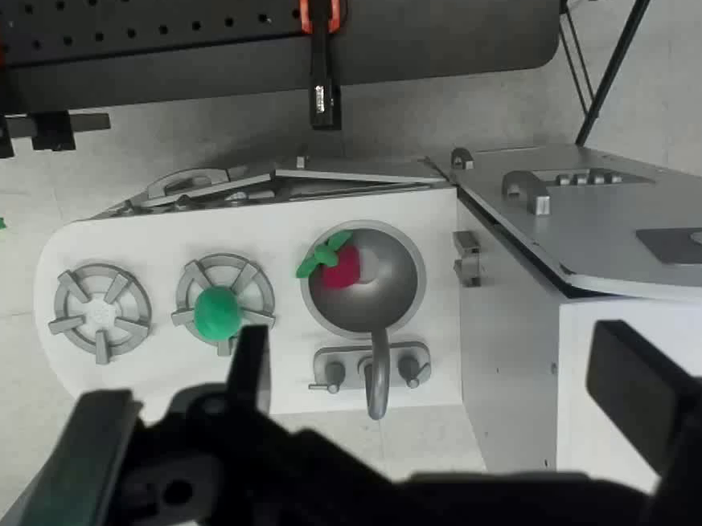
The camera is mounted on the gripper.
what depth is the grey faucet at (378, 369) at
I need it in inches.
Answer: 24.7 inches.
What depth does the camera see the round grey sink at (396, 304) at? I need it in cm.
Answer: 77.4 centimetres.
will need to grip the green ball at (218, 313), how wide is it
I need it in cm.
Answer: 6.1 centimetres.
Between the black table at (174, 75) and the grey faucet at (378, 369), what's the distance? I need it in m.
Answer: 0.354 metres.
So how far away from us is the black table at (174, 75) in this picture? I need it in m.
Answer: 0.545 metres.
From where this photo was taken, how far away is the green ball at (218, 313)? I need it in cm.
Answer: 71.3 centimetres.
